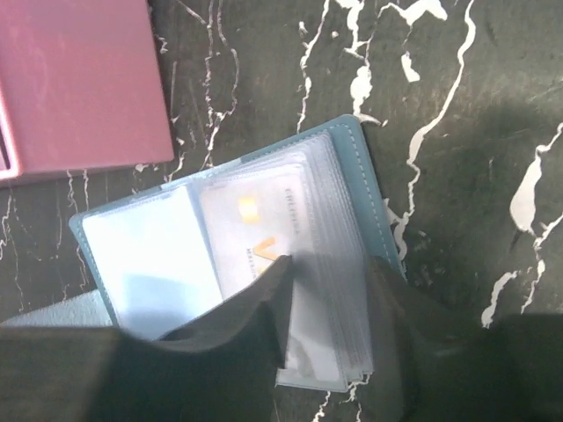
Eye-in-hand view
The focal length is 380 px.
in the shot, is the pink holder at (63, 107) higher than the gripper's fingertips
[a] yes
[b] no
a
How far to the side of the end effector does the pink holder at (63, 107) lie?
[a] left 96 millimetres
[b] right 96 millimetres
a
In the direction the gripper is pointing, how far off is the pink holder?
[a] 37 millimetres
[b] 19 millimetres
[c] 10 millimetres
a
